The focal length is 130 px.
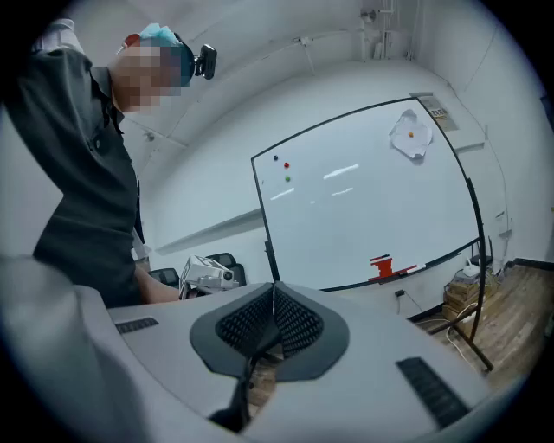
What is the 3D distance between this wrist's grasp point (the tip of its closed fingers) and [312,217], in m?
0.586

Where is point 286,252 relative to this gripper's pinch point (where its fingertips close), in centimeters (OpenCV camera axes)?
(5.6, 12.9, 59.7)

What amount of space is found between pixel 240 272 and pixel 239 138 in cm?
161.6

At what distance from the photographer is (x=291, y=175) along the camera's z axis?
0.723 meters

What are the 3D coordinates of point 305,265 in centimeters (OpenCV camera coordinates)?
(14.6, 24.1, 65.3)

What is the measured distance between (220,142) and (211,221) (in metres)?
1.133

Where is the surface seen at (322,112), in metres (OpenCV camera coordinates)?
(0.474, -1.128, 1.100)

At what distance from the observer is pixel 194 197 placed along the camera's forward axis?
1.681m

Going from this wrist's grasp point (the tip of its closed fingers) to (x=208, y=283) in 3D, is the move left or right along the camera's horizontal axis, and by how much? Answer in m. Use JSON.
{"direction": "left", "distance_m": 0.112}

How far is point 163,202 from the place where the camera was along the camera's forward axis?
2122mm

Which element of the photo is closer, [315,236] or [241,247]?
[315,236]

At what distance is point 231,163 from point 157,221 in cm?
221.7

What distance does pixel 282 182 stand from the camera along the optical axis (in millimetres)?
744

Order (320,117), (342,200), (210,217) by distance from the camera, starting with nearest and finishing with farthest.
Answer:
(342,200) → (320,117) → (210,217)

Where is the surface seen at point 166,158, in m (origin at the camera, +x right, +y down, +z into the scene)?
(-2.144, -1.176, 1.942)

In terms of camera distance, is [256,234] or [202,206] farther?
[202,206]

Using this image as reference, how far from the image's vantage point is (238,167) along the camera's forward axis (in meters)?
1.414

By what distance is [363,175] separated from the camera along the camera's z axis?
563 millimetres

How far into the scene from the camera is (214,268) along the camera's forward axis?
22.0cm

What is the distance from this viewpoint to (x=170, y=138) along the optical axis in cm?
160.4

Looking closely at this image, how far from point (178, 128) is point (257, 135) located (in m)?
1.435

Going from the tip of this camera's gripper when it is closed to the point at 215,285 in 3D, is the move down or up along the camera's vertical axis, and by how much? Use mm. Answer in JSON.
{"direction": "down", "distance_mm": 65}

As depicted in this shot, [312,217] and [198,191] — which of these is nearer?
[312,217]

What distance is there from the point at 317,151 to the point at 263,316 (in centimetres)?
77.3

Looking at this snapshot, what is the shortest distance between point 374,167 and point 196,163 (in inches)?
88.09

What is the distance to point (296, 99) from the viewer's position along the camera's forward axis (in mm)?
1231

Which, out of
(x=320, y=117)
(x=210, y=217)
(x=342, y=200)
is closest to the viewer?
(x=342, y=200)
